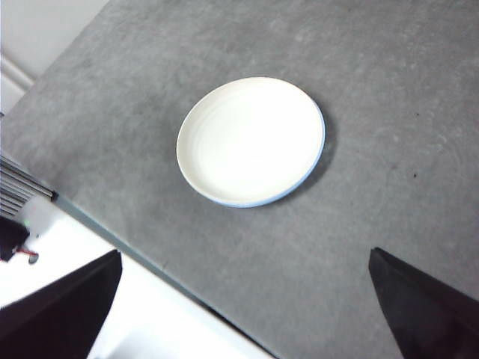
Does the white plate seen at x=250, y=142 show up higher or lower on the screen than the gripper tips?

Higher.

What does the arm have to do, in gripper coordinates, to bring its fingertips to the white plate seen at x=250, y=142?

0.7 centimeters right, then 5.3 centimeters down, then 36.0 centimeters forward.

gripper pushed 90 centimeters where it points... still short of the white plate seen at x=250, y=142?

No.

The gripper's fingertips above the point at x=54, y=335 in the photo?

Yes.

